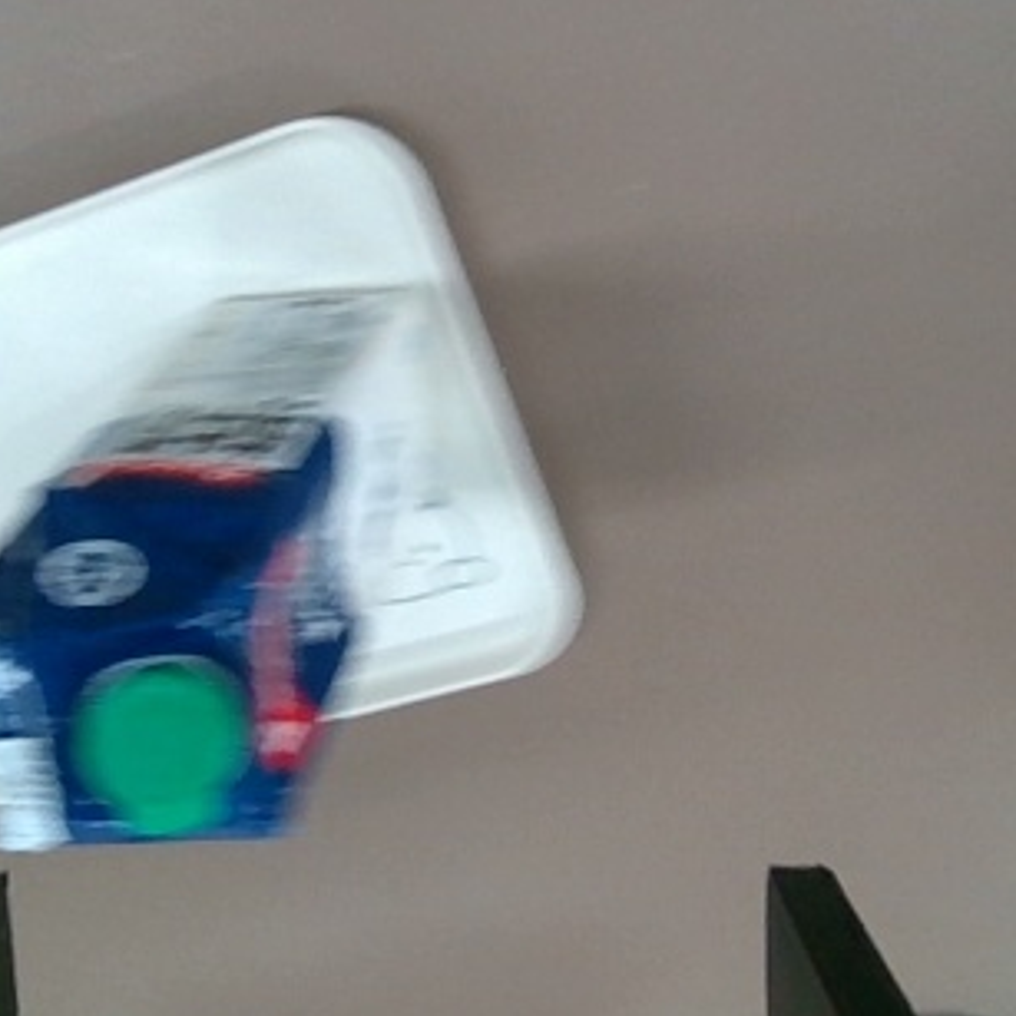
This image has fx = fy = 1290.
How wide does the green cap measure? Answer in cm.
3.4
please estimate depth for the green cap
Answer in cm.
24.5
